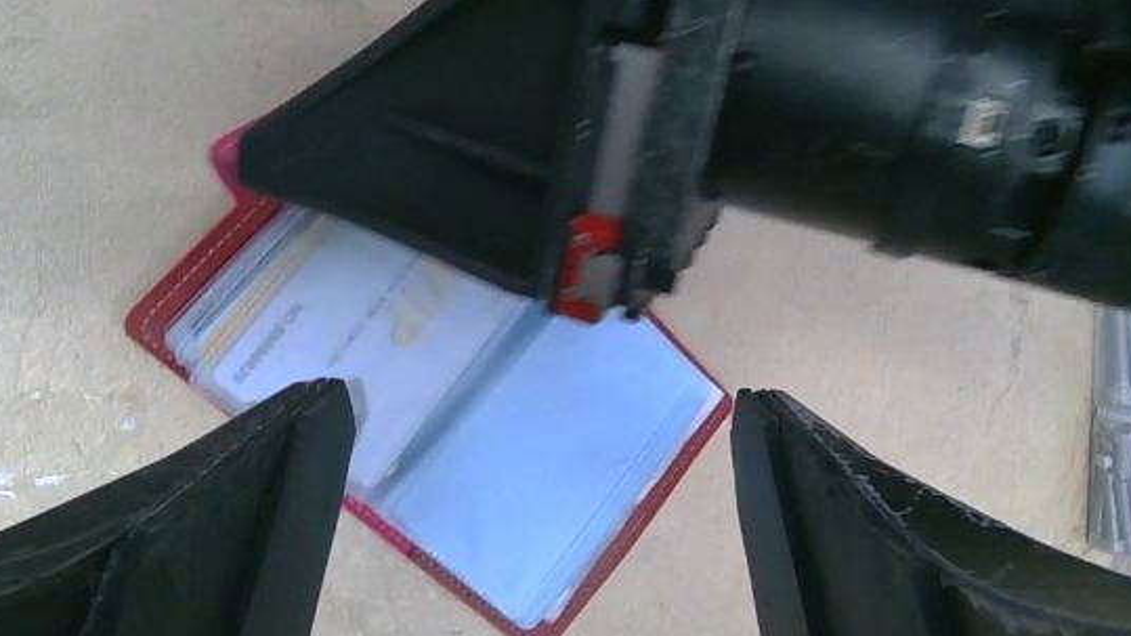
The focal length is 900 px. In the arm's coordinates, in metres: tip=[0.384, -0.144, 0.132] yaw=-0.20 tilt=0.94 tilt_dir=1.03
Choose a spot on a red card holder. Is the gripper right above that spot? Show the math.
Red card holder: at (181, 286)
Where the gripper would land: (380, 350)
Offset right in the picture ≈ -0.051 m
Offset up in the picture ≈ 0.017 m
Picture right, in the arm's axes = (cos(yaw), sin(yaw)) = (cos(-0.20), sin(-0.20)) = (0.980, -0.199)
Picture up, in the arm's axes = (-sin(yaw), cos(yaw)) = (0.199, 0.980)
Move = offset right · picture right + offset up · picture up = -0.051 · (0.980, -0.199) + 0.017 · (0.199, 0.980) = (-0.047, 0.027) m
Goal = tip + move = (0.384, -0.144) + (-0.047, 0.027) = (0.337, -0.117) m
Length of the move = √((-0.047)² + 0.027²) = 0.054 m
Lined up (within 0.02 m)? 0.054 ≥ 0.02, so no
